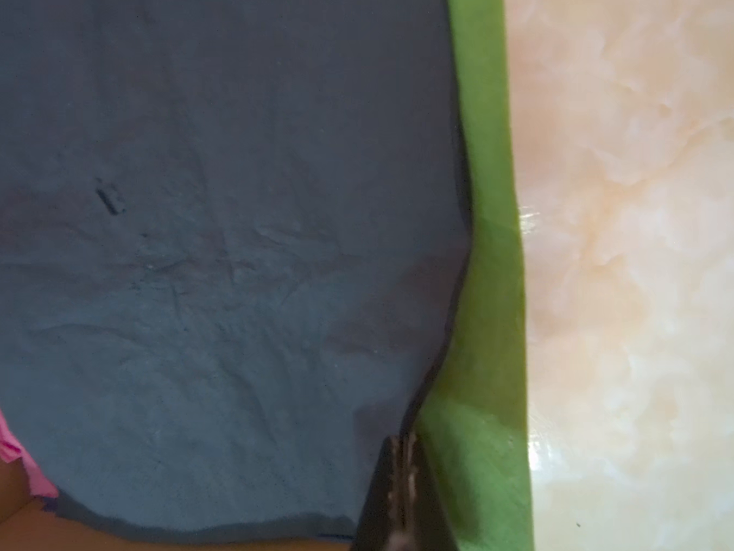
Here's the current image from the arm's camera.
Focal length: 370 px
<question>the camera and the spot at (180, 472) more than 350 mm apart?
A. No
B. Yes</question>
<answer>A.</answer>
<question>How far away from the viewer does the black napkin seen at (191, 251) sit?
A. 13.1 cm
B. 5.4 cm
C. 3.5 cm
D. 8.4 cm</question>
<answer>A.</answer>
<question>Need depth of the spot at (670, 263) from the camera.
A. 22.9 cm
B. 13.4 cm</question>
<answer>B.</answer>
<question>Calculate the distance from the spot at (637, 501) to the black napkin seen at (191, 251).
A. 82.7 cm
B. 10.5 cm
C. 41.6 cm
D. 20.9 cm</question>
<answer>D.</answer>
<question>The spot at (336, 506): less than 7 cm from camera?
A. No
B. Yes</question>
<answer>A.</answer>
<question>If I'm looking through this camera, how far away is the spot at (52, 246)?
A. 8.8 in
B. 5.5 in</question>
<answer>B.</answer>
